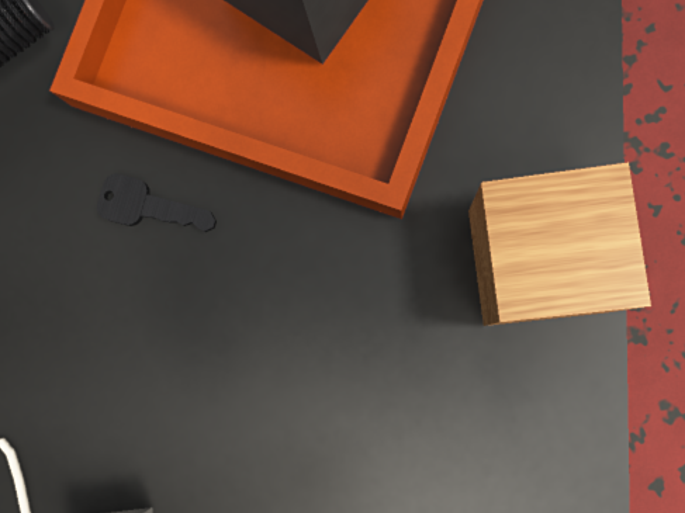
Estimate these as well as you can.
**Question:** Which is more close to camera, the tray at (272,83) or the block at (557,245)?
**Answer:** block

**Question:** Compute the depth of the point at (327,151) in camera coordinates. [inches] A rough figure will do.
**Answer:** 10

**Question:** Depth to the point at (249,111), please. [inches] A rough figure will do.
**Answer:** 10

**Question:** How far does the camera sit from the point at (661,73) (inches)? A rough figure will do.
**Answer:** 9

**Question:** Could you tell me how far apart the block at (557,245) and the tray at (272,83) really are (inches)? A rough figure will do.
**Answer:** 5

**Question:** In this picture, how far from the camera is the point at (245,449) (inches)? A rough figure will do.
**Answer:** 9

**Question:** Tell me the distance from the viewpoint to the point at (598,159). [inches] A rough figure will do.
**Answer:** 9

